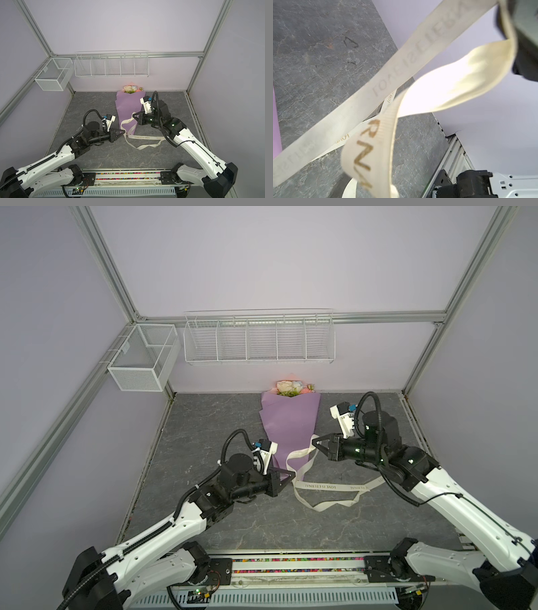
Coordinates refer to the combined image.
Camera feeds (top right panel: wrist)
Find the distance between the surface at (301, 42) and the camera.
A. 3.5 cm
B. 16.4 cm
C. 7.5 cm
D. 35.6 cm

D.

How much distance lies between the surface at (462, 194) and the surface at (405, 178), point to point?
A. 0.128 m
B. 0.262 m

A.

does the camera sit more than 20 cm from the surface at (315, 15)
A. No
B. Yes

B.

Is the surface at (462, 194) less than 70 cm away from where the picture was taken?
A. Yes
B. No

A.

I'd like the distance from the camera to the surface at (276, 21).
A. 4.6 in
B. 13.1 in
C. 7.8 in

B.

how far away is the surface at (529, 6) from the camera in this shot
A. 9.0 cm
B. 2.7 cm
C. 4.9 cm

A.

